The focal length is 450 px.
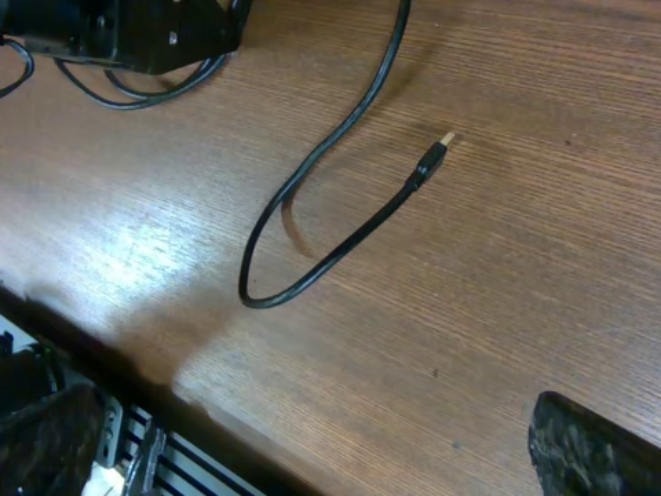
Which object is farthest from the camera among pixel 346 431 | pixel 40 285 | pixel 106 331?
pixel 40 285

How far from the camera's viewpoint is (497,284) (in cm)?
24.1

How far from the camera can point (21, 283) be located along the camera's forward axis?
44.2cm

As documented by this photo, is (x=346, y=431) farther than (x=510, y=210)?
Yes

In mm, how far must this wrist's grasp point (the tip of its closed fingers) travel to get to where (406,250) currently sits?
177

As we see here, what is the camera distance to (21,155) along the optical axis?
1.380 ft

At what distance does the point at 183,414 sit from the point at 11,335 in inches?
7.72

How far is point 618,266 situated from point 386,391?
0.144 metres

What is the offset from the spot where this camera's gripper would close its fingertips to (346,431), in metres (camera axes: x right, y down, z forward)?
(0.013, 0.085, 0.196)

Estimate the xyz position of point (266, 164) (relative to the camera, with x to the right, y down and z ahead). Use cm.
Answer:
(-4.3, -5.6, 29.9)

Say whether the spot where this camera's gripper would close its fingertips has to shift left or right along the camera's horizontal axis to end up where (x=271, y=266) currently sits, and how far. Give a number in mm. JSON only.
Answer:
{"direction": "left", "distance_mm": 37}

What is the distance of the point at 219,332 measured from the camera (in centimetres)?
33.0

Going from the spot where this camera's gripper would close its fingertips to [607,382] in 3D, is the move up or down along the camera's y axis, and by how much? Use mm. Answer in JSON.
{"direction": "down", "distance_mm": 32}

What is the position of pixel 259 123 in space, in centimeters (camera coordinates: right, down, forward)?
(-4.8, -8.4, 29.8)

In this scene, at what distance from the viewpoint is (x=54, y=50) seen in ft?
0.677

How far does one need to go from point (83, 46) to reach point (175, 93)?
0.118m

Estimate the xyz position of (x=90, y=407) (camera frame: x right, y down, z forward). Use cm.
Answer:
(-4.9, 3.3, 9.0)

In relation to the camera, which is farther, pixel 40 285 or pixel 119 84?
pixel 40 285

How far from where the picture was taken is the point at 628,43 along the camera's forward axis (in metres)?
0.206

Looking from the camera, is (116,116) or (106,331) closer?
(116,116)

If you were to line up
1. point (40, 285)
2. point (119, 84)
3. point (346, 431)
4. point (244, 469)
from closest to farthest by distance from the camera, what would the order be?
point (346, 431) → point (244, 469) → point (119, 84) → point (40, 285)

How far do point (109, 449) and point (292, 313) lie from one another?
205 millimetres

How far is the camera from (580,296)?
0.225 meters

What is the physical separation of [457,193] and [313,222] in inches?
3.61

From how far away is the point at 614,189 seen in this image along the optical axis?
0.703ft

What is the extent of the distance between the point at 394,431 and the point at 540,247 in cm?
14.0

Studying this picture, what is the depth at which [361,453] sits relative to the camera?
0.288 m
